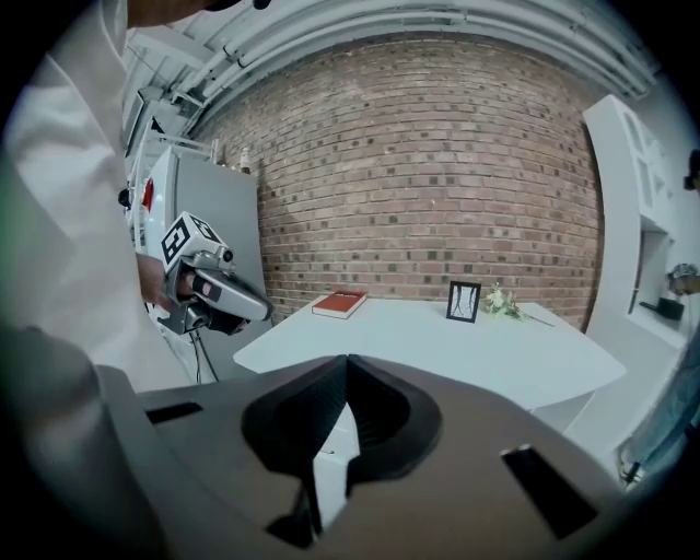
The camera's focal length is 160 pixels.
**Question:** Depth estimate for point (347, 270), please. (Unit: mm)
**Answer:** The depth is 889 mm.

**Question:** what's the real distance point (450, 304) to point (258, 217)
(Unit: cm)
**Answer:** About 120.4 cm, straight-line.

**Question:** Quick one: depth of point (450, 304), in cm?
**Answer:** 57.9 cm.

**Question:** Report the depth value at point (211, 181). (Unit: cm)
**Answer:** About 59.7 cm.

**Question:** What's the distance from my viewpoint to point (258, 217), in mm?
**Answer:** I'd estimate 1002 mm.

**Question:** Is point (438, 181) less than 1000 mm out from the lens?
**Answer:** yes

